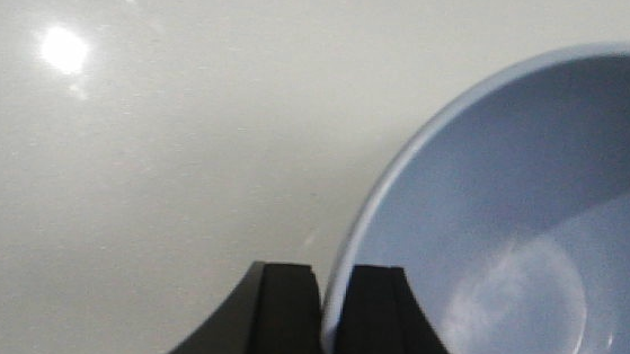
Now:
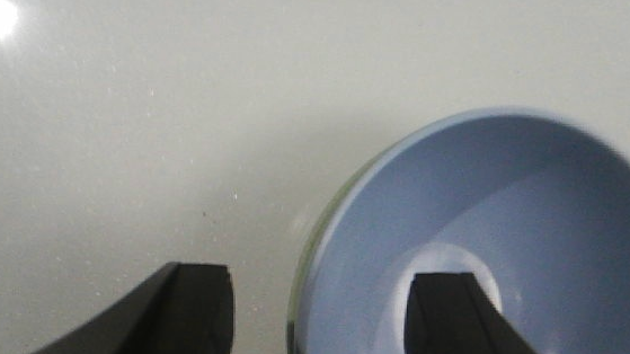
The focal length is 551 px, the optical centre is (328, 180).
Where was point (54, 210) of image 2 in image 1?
[210, 184]
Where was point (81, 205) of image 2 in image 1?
[230, 181]
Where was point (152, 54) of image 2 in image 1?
[285, 69]
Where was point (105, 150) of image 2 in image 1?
[248, 141]
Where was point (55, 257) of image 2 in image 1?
[210, 220]
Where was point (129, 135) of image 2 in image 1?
[266, 130]
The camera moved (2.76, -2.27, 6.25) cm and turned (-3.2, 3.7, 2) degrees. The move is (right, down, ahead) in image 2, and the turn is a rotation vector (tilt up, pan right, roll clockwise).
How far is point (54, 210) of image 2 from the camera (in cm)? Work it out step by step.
Same point in image 1: (210, 184)
Lens distortion: small
With the camera's turn undone = (210, 184) rotated by (3.2, -3.7, -2) degrees = (172, 158)
Disparity in x = 172 − 54 = 118 px
Pixels from centre = 172 − 328 = -156 px
Depth = (focal length × move right − pixels from centre × move ahead) / disparity = (551 × 2.76 − (-156) × 6.25) / 118 = (1520.76 − (-975)) / 118 = 2495.76 / 118 = 21.2 cm
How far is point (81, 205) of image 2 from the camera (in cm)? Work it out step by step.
Same point in image 1: (230, 181)
Lens distortion: small
With the camera's turn undone = (230, 181) rotated by (3.2, -3.7, -2) degrees = (192, 154)
Disparity in x = 192 − 81 = 111 px
Pixels from centre = 192 − 328 = -136 px
Depth = (focal length × move right − pixels from centre × move ahead) / disparity = (551 × 2.76 − (-136) × 6.25) / 111 = (1520.76 − (-850)) / 111 = 2370.76 / 111 = 21.4 cm
